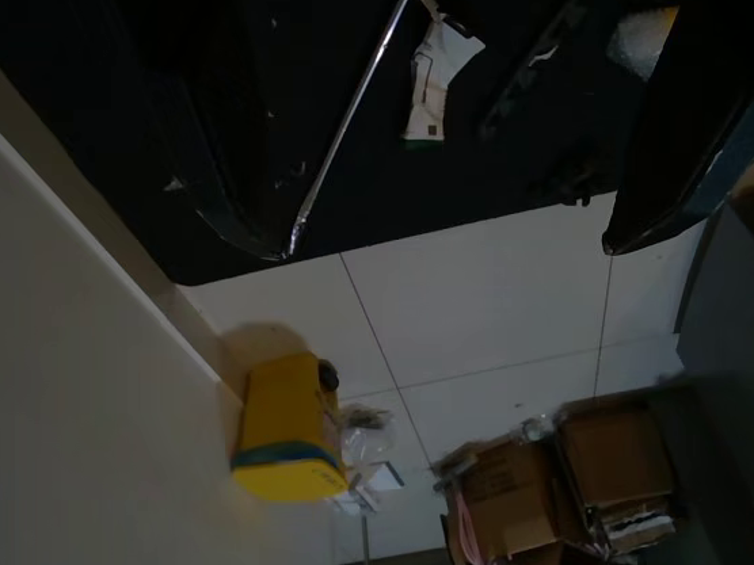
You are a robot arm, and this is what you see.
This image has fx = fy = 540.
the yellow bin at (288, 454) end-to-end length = 274 mm.
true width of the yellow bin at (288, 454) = 179 mm.
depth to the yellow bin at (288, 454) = 948 mm.
